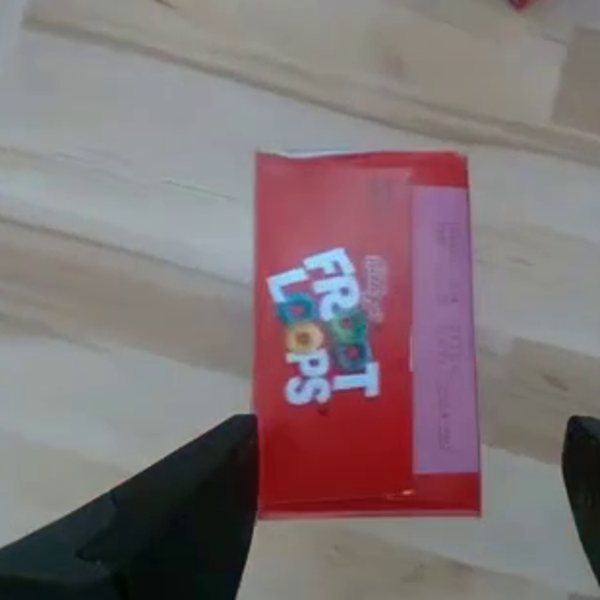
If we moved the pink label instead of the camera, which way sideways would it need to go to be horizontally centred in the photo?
left
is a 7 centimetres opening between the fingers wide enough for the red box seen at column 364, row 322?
Yes
